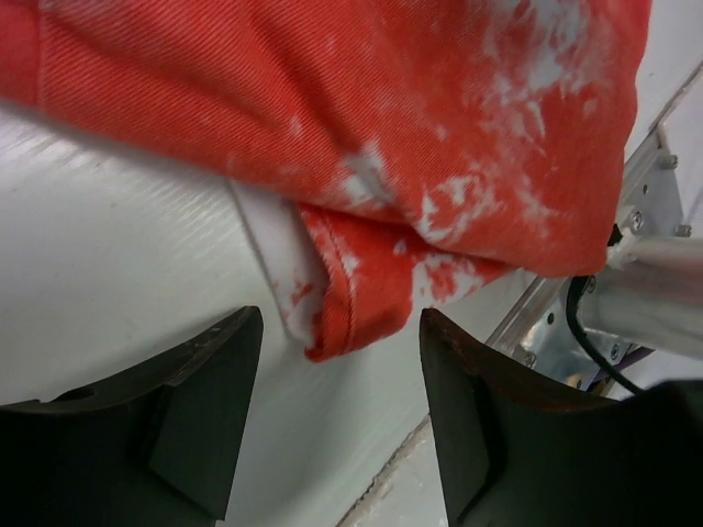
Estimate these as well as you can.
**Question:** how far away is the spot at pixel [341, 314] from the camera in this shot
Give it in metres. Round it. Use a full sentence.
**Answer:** The spot at pixel [341, 314] appears at a camera distance of 0.14 m.

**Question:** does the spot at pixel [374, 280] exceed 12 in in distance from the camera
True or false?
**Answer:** false

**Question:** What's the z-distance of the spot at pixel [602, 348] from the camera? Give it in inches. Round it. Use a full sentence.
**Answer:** The z-distance from the camera to the spot at pixel [602, 348] is 10 in.

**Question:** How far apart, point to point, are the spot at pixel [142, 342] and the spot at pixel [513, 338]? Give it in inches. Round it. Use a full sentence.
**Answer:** As the crow flies, the spot at pixel [142, 342] to the spot at pixel [513, 338] is 7 in.

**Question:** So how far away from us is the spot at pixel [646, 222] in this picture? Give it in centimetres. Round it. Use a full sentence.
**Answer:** The spot at pixel [646, 222] has a depth from the camera of 27 cm.

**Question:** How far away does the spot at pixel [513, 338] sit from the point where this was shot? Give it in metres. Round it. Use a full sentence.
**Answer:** The distance between the lens and the spot at pixel [513, 338] is 0.22 m.

